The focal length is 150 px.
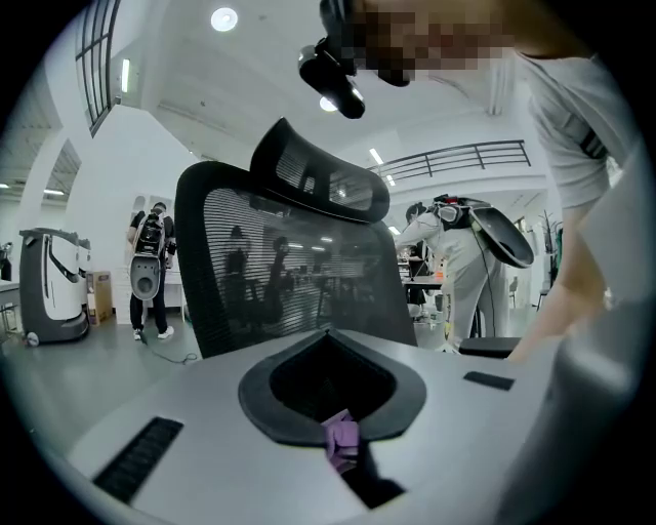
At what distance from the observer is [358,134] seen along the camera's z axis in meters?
3.72

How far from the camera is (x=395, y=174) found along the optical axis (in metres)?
3.64

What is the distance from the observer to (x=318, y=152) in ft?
0.95

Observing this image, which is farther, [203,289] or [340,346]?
[203,289]

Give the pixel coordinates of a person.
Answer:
[161,299]

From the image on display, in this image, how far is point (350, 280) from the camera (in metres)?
0.32

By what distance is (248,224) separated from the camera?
0.20 meters

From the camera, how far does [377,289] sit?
0.36m

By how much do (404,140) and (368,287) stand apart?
190.63 inches

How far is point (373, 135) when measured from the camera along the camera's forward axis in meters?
3.67

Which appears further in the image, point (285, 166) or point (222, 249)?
point (285, 166)

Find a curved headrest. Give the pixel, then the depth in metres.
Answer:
[324, 174], 0.296 metres

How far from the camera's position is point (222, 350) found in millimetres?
136

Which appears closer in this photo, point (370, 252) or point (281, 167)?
point (281, 167)

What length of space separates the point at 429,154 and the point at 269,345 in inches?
186.09

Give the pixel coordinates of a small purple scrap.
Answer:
(343,436)

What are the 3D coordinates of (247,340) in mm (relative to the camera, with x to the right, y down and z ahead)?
(-93, 96, 157)

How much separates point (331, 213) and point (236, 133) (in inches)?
242.75

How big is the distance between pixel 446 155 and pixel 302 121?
12.846 ft

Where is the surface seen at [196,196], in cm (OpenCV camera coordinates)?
(-16.1, -7.8, 14.9)
